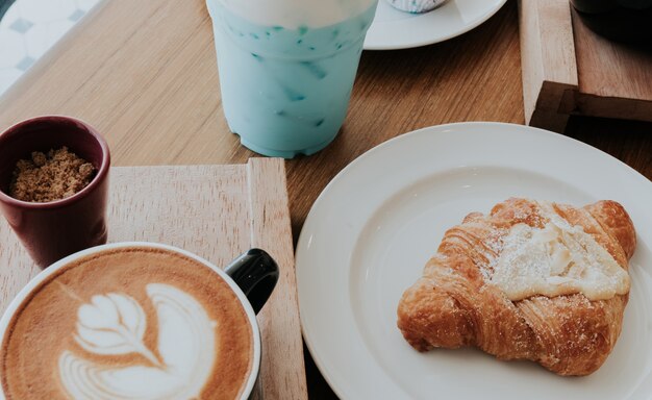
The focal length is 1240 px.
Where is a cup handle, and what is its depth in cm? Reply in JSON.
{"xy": [254, 276], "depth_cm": 55.1}
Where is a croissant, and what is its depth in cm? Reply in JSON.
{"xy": [527, 285], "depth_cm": 60.8}
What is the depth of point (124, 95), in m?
0.73
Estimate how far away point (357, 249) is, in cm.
65.7
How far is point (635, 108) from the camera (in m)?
0.71
